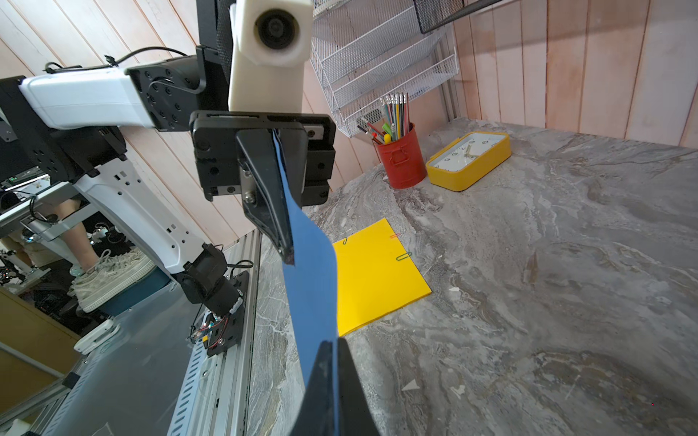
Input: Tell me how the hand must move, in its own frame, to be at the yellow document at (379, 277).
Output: right: 0.073 m, down: 0.190 m, forward: 0.269 m
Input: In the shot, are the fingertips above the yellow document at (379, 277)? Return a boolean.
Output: false
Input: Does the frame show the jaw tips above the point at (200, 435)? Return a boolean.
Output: true
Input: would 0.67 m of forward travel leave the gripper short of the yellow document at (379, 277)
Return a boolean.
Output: false
